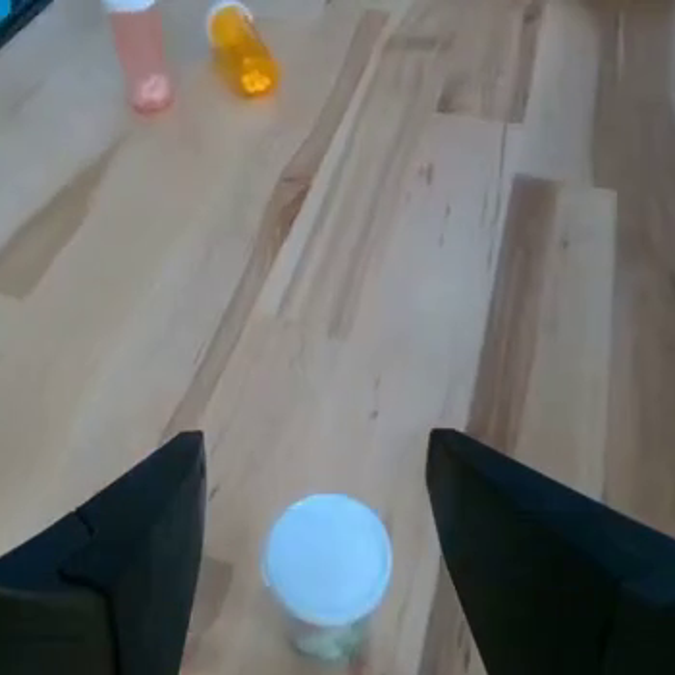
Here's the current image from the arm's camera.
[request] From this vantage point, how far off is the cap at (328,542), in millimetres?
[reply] Close to 131 millimetres.
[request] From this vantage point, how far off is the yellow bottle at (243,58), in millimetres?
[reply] Close to 341 millimetres.
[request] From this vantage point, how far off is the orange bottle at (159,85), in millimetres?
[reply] Close to 329 millimetres.
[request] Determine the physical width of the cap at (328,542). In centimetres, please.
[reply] I'd estimate 2.6 centimetres.
